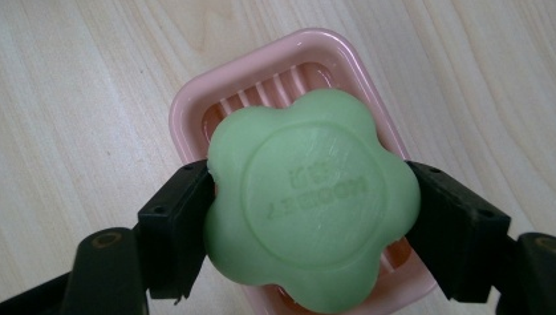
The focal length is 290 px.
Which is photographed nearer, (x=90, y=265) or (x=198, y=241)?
(x=90, y=265)

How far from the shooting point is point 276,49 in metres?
0.119

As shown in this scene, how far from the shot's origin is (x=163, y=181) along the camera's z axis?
150 mm

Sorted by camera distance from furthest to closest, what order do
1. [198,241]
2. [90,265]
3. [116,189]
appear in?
[116,189], [198,241], [90,265]

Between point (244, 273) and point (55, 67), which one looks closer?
point (244, 273)

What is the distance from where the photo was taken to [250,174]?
7.3cm

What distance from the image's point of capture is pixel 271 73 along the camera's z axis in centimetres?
12.2

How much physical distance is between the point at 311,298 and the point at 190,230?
0.114 ft

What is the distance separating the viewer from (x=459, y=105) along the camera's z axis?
153 millimetres

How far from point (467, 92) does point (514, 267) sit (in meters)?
0.119

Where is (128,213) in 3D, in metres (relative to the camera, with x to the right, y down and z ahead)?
(-0.078, 0.029, 0.149)

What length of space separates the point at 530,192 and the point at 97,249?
0.195 m

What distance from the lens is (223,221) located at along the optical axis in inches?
2.96

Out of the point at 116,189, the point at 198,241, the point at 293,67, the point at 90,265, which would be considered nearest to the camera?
the point at 90,265

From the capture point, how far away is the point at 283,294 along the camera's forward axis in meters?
0.123

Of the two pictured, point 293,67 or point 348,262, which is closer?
point 348,262

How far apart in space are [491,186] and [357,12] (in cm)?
11.7

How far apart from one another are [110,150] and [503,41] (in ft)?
0.714

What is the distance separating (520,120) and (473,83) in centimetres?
3.2

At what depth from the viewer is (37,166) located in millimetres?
150

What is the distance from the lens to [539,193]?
152 millimetres

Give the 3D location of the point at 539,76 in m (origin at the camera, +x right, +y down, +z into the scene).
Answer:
(0.141, -0.044, 0.154)

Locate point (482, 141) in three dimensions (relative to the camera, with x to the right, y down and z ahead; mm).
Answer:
(109, -8, 153)
